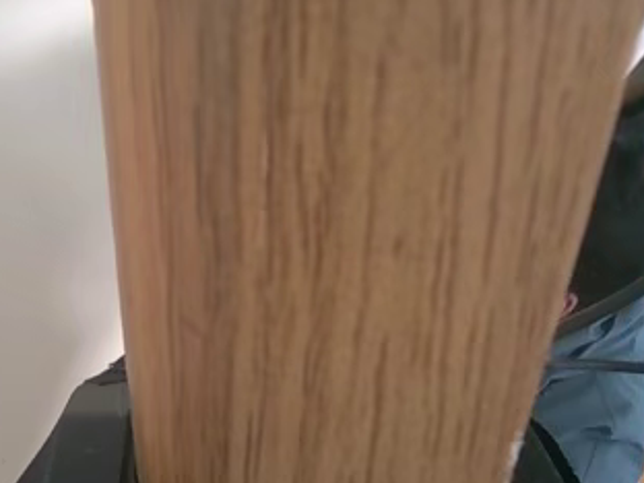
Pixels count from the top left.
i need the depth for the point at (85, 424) Approximately 6.9 cm.
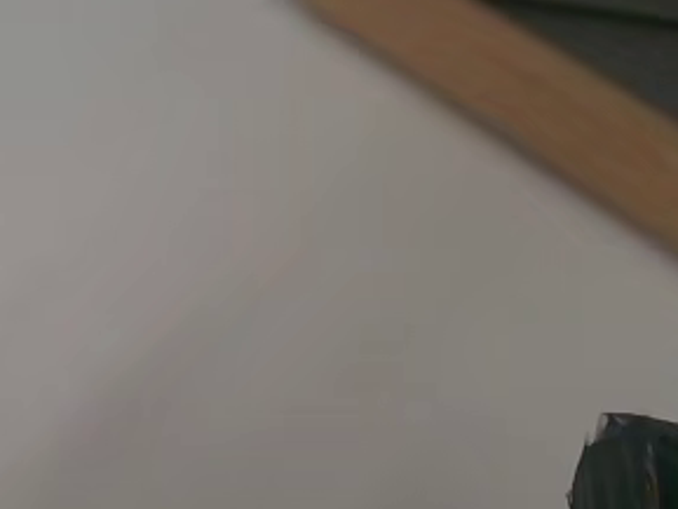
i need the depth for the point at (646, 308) Approximately 23.1 cm.
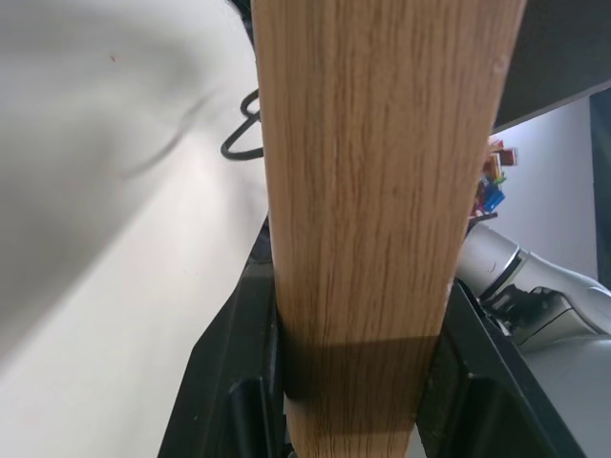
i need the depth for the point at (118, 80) Approximately 24.5 cm.
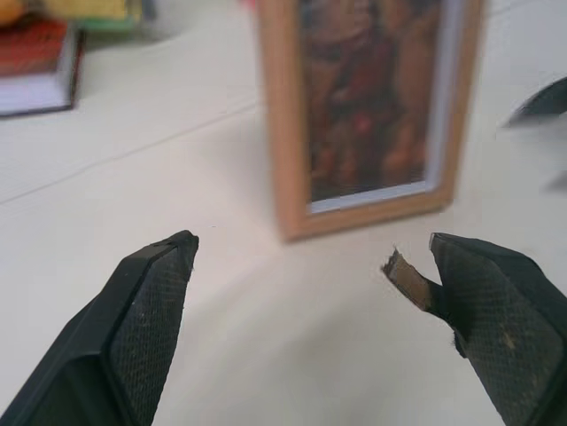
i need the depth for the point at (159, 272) Approximately 7.7 cm.
